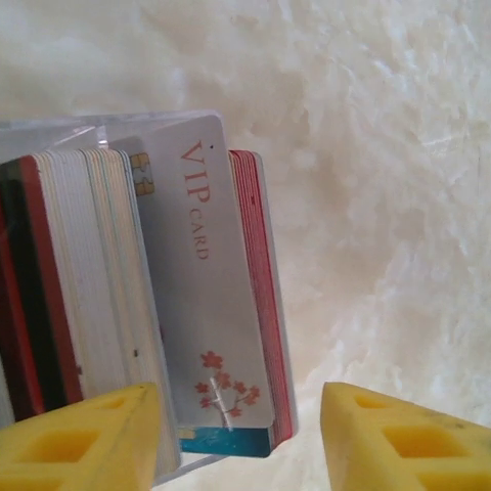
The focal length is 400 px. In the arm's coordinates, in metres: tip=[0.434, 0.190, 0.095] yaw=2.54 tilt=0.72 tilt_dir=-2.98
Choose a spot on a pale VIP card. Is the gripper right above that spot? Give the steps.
Pale VIP card: at (209, 277)
Going straight down, the gripper lands at: (209, 384)
Error right in the image ≈ -0.004 m
Error up in the image ≈ 0.029 m
Image right, in the arm's axes = (cos(yaw), sin(yaw)) = (cos(2.54), sin(2.54)) = (-0.824, 0.566)
Image up, in the arm's axes = (-sin(yaw), cos(yaw)) = (-0.566, -0.824)
Move = error right × image right + error up × image up = -0.004 × (-0.824, 0.566) + 0.029 × (-0.566, -0.824) = (-0.013, -0.026) m
New position = tip + move = (0.434, 0.190) + (-0.013, -0.026) = (0.421, 0.164) m
Distance to move = √((-0.013)² + (-0.026)²) = 0.029 m
Lined up (within 0.02 m)? 0.029 ≥ 0.02, so no
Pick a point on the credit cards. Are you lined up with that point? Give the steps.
Credit cards: at (65, 308)
Going straight down, the gripper lands at: (209, 384)
Error right in the image ≈ -0.037 m
Error up in the image ≈ 0.023 m
Image right, in the arm's axes = (cos(yaw), sin(yaw)) = (cos(2.54), sin(2.54)) = (-0.824, 0.566)
Image up, in the arm's axes = (-sin(yaw), cos(yaw)) = (-0.566, -0.824)
Move = error right × image right + error up × image up = -0.037 × (-0.824, 0.566) + 0.023 × (-0.566, -0.824) = (0.017, -0.040) m
New position = tip + move = (0.434, 0.190) + (0.017, -0.040) = (0.451, 0.150) m
Distance to move = √(0.017² + (-0.040)²) = 0.043 m
Lined up (within 0.02 m)? 0.043 ≥ 0.02, so no
